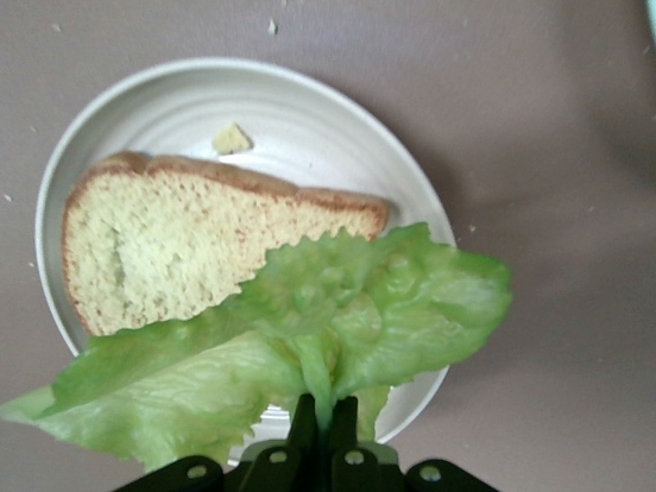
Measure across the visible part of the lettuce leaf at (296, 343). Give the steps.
Physical size ≈ 14.9 cm
Edge pixels: (56, 381), (505, 312)
Size in the image = √((505 - 56)² + (381 - 312)²) = 454 px
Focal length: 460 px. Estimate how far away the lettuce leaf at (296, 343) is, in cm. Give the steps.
Depth = focal length · physical size / size in the image = 460 · 14.9 / 454 = 15.1 cm
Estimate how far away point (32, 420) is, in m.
0.147
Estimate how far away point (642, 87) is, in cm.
17.7
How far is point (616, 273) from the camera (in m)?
0.205
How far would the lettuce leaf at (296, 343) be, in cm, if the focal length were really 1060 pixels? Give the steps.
Depth = focal length · physical size / size in the image = 1060 · 14.9 / 454 = 34.8 cm
